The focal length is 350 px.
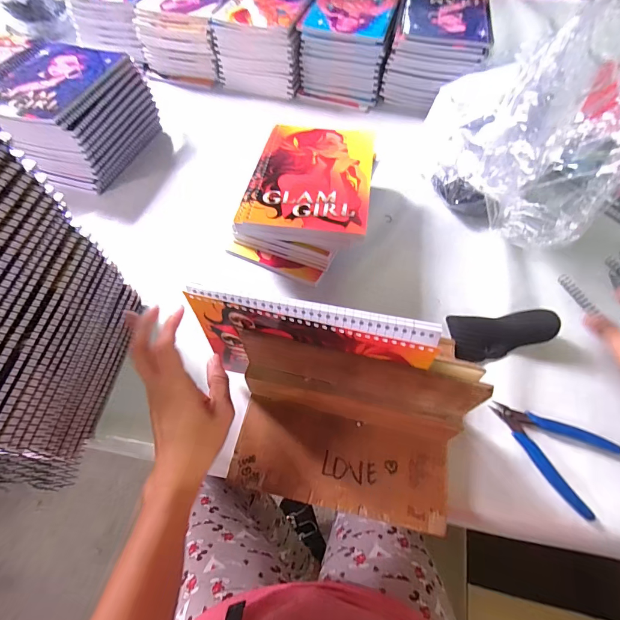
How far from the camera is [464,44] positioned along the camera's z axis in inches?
22.60

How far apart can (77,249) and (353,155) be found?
348 mm

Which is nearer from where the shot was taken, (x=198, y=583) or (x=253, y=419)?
(x=253, y=419)

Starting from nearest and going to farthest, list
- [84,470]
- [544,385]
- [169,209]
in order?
[544,385] < [169,209] < [84,470]

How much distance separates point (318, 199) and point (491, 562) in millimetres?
770

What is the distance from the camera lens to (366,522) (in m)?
0.51

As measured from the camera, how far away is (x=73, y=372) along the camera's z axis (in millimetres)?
337

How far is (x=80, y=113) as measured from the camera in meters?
0.49

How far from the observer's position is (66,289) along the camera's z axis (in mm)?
320

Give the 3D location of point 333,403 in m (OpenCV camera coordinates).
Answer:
(0.023, 0.092, 0.344)

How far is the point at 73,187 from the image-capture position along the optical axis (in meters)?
0.54

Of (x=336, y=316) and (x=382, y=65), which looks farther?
(x=382, y=65)

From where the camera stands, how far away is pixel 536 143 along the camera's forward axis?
1.252 ft

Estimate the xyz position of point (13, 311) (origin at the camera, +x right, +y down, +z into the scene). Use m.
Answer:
(-0.230, 0.001, 0.271)

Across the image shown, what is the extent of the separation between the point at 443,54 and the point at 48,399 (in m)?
0.73

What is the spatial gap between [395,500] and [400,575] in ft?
0.63

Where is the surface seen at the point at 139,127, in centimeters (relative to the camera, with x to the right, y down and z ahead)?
(-29.3, -31.3, 59.9)

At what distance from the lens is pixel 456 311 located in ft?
1.48

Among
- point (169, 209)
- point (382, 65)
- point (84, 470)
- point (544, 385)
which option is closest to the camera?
point (544, 385)

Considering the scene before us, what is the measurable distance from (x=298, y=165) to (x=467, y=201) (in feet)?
0.80

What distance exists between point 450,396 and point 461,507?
13.3cm

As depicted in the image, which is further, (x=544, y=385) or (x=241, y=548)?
(x=241, y=548)

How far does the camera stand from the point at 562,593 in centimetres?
58.4
